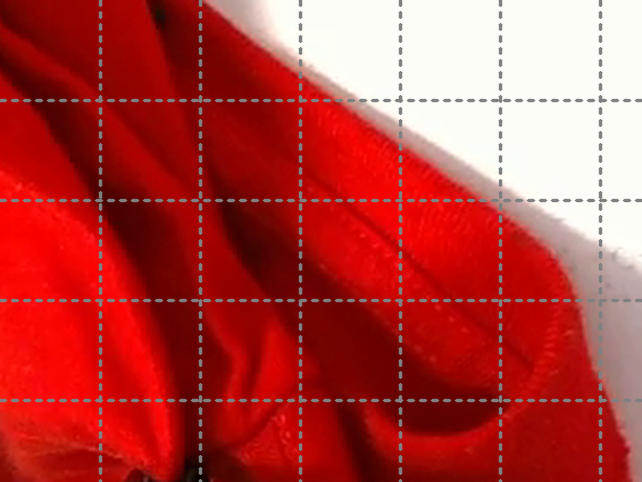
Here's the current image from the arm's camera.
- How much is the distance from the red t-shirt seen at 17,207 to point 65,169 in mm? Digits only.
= 9
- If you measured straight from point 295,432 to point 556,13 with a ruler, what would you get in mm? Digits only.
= 60
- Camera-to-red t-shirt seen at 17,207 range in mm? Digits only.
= 135
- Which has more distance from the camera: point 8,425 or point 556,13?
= point 8,425
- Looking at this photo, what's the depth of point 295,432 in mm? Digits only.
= 125
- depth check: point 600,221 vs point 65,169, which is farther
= point 65,169
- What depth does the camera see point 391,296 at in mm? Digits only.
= 120
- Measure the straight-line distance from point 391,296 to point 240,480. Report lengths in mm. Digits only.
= 35
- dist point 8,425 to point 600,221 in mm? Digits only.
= 100
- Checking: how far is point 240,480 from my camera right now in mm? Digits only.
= 131
